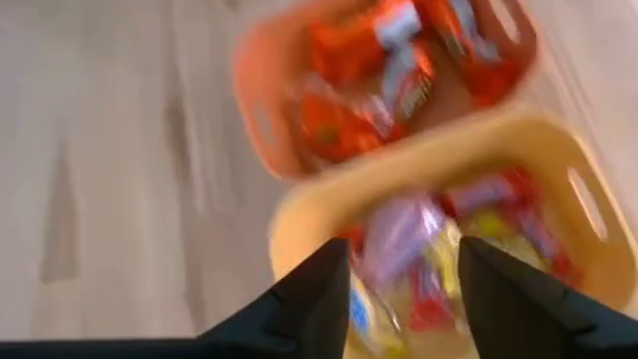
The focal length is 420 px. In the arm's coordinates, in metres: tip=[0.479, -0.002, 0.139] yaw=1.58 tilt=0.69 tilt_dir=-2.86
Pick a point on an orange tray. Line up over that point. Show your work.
Orange tray: at (270, 61)
Where the gripper would land: (439, 284)
Offset right in the image ≈ -0.097 m
Offset up in the image ≈ 0.134 m
Image right, in the arm's axes = (cos(yaw), sin(yaw)) = (cos(1.58), sin(1.58)) = (-0.009, 1.000)
Image up, in the arm's axes = (-sin(yaw), cos(yaw)) = (-1.000, -0.009)
Move = offset right * image right + offset up * image up = -0.097 * (-0.009, 1.000) + 0.134 * (-1.000, -0.009) = (-0.133, -0.098) m
Goal = tip + move = (0.479, -0.002) + (-0.133, -0.098) = (0.346, -0.100) m
Length of the move = sqrt((-0.133)^2 + (-0.098)^2) = 0.165 m
Already lined up (within 0.02 m)? 0.165 >= 0.02, so no
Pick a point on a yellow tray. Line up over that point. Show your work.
Yellow tray: at (499, 138)
Where the gripper would land: (439, 284)
Offset right in the image ≈ 0.036 m
Offset up in the image ≈ 0.071 m
Image right, in the arm's axes = (cos(yaw), sin(yaw)) = (cos(1.58), sin(1.58)) = (-0.009, 1.000)
Image up, in the arm's axes = (-sin(yaw), cos(yaw)) = (-1.000, -0.009)
Move = offset right * image right + offset up * image up = 0.036 * (-0.009, 1.000) + 0.071 * (-1.000, -0.009) = (-0.071, 0.035) m
Goal = tip + move = (0.479, -0.002) + (-0.071, 0.035) = (0.408, 0.033) m
Length of the move = sqrt((-0.071)^2 + 0.035^2) = 0.079 m
Already lined up (within 0.02 m)? 0.079 >= 0.02, so no
